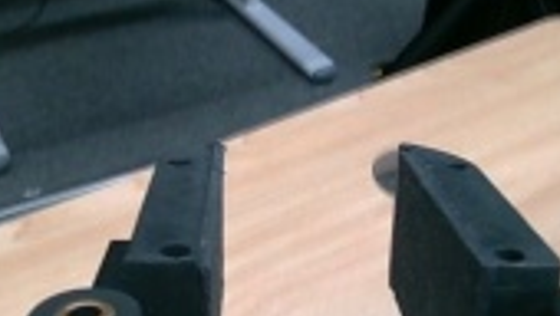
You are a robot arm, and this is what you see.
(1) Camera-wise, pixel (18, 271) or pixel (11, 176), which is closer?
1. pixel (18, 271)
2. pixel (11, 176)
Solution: 1.
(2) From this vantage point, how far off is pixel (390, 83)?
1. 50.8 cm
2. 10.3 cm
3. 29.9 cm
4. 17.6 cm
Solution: 1.
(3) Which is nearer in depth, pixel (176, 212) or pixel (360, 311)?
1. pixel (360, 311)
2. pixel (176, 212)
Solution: 2.
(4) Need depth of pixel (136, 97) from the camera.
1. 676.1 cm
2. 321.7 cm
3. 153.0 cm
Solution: 3.
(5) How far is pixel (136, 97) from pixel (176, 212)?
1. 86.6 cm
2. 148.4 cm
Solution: 2.
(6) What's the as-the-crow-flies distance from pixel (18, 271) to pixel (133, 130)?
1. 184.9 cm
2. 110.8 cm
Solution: 2.
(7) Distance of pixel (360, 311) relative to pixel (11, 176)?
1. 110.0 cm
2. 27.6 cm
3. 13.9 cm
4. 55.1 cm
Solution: 1.
